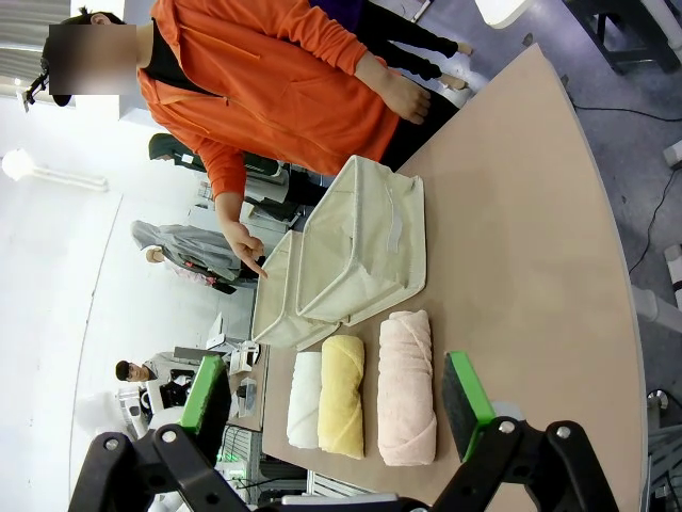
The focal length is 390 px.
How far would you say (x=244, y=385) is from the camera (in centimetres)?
236.9

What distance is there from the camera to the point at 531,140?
44.2 cm

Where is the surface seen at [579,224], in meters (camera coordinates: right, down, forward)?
(0.253, -0.042, 0.358)

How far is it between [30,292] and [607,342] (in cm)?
555.1

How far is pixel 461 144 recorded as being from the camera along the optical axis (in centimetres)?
57.7

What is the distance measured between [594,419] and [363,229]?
39.4 cm

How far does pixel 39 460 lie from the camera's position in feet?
10.17

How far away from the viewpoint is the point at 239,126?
0.76 m

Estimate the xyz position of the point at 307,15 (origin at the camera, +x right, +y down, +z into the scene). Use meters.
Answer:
(-0.063, -0.448, 0.596)

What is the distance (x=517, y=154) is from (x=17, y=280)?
5572 millimetres

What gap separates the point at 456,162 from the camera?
580mm

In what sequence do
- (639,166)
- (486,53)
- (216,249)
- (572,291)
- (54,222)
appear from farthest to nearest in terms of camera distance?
(54,222), (216,249), (486,53), (639,166), (572,291)

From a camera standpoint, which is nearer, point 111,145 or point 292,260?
point 292,260

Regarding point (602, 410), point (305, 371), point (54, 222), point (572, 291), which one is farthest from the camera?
point (54, 222)

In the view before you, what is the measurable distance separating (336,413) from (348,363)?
9.3cm

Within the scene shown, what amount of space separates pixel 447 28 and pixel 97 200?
502.1 cm

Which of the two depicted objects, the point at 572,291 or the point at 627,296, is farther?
the point at 572,291

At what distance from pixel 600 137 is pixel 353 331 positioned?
1.10 metres

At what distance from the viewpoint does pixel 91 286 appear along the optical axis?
4358 mm

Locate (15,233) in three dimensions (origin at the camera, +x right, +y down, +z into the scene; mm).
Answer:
(-4491, -425, 3921)

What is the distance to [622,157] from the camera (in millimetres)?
1006

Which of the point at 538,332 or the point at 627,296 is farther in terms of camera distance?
the point at 538,332

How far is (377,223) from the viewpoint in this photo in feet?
1.90
